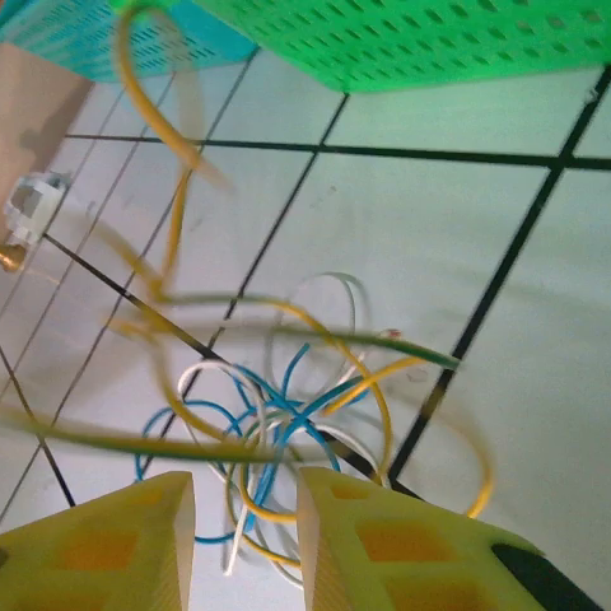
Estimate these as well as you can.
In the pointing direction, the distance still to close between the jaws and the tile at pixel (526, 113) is 9cm.
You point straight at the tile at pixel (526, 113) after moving 9cm to the right and 6cm up.
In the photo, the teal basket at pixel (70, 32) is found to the left of the gripper.
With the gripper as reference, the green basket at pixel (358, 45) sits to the right.
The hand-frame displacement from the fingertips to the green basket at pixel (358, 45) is 4cm to the right, 8cm up and 11cm forward.
